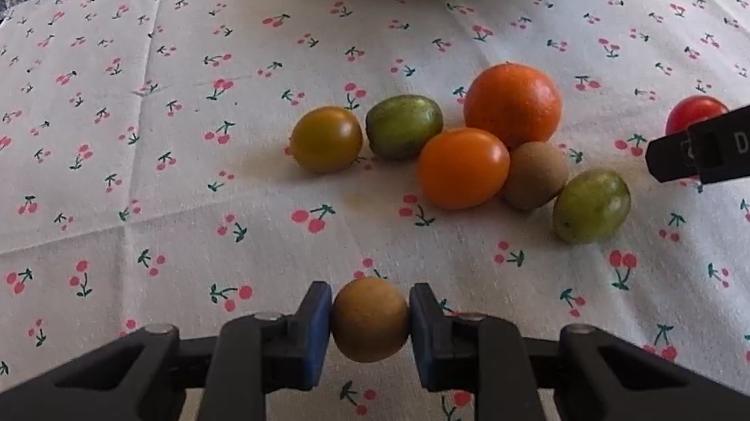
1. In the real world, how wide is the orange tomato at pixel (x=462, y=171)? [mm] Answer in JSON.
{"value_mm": 37}
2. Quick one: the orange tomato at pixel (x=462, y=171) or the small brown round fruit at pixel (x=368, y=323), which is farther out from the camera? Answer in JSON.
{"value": "orange tomato"}
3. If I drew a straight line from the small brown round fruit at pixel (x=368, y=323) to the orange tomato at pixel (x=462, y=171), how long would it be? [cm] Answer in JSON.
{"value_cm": 7.8}
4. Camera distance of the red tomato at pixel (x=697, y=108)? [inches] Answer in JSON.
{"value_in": 7.1}
